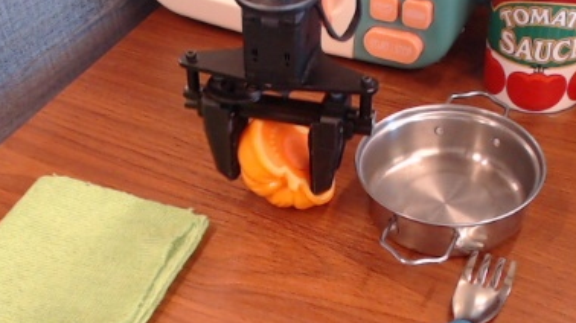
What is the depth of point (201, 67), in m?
0.467
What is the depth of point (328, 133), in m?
0.467
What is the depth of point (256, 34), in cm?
44.2
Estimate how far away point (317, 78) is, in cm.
46.2
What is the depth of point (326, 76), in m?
0.464
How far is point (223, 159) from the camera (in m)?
0.496
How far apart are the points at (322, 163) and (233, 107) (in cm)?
5.5
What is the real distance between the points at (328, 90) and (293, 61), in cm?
2.3
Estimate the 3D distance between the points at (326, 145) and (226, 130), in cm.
5.4
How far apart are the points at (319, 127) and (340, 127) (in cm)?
1.1
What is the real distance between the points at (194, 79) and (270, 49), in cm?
5.4
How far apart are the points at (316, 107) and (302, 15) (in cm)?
5.4
